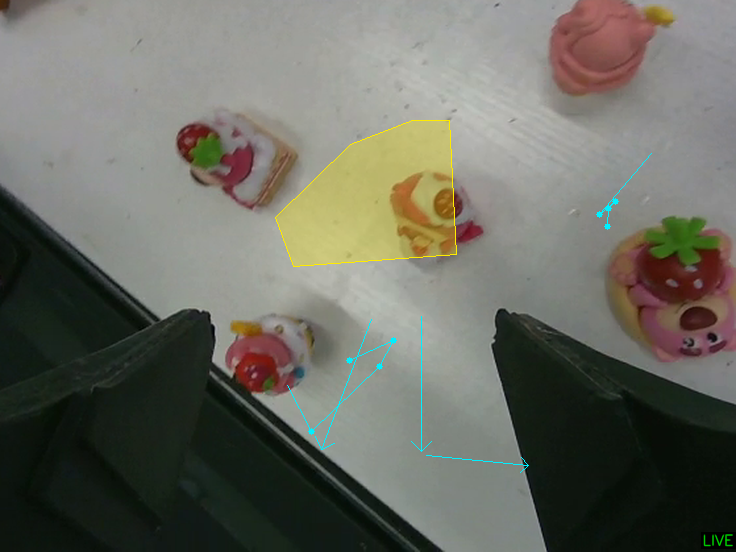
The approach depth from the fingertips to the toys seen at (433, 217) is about 2.7 in.
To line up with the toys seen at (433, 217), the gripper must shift right.
